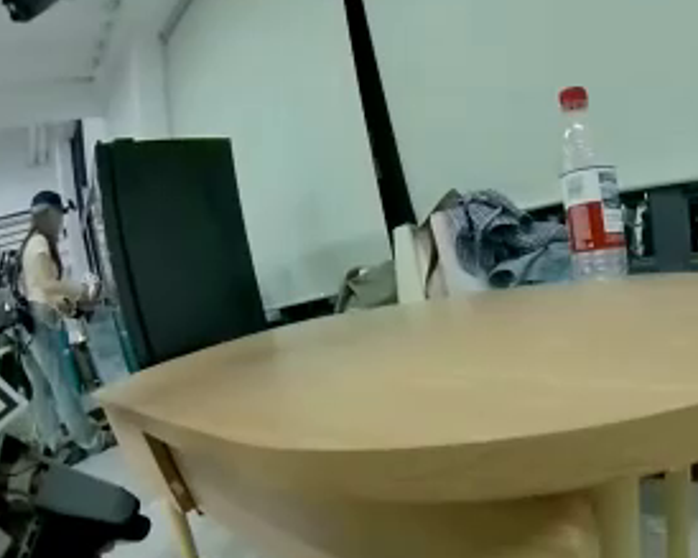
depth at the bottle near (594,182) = 36.1 cm
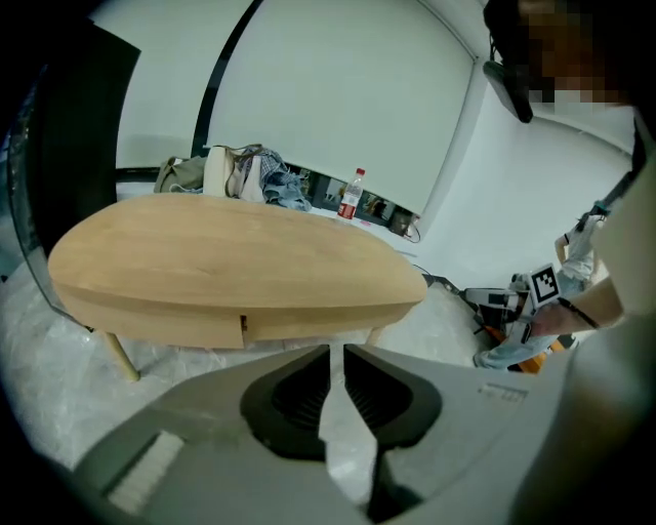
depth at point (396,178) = 101.6 cm
